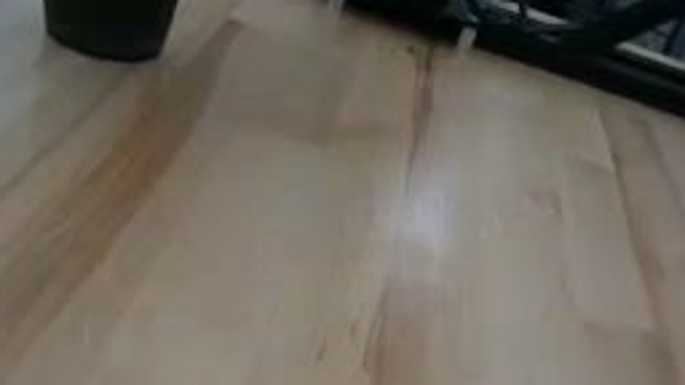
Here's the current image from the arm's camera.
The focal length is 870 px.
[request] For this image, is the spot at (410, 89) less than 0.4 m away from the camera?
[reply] Nope
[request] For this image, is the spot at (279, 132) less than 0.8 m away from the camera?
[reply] Yep
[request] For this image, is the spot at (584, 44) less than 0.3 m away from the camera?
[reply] Nope
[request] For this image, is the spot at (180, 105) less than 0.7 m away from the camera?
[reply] Yep
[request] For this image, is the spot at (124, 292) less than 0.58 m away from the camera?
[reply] Yep
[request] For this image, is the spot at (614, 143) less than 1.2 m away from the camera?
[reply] Yep
